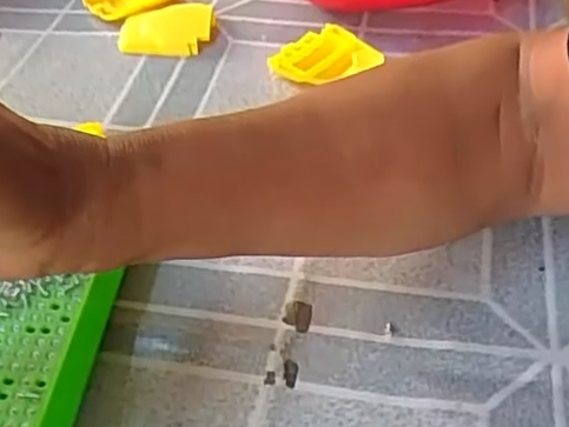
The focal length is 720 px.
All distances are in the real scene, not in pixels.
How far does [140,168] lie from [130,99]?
0.758 ft

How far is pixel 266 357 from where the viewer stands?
31.6cm

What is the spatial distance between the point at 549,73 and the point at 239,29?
268 millimetres

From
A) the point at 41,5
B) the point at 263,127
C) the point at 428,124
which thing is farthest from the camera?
the point at 41,5

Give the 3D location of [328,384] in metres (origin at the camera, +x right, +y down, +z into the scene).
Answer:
(0.018, 0.072, 0.306)

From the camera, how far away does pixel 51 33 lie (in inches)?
20.46

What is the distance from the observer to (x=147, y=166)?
0.245 metres

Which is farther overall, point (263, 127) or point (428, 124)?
point (428, 124)

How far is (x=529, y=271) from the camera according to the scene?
344 mm

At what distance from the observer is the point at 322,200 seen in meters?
0.282

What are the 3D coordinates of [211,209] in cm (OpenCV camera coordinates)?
(-2.6, -0.1, 25.8)

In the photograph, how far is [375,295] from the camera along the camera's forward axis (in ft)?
1.119

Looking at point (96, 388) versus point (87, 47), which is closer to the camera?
point (96, 388)

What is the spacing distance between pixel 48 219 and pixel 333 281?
0.161 m

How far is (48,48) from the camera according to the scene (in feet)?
1.669

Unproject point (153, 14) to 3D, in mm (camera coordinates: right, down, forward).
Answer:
(-91, -139, 507)

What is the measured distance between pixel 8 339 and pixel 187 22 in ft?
0.882

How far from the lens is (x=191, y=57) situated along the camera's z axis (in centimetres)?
49.3

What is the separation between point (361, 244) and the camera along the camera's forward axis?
0.310m

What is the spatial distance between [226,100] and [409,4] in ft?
0.514

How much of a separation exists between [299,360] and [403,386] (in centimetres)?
4.5

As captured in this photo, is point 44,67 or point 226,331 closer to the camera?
point 226,331

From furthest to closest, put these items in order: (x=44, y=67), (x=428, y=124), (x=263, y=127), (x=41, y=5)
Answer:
(x=41, y=5)
(x=44, y=67)
(x=428, y=124)
(x=263, y=127)
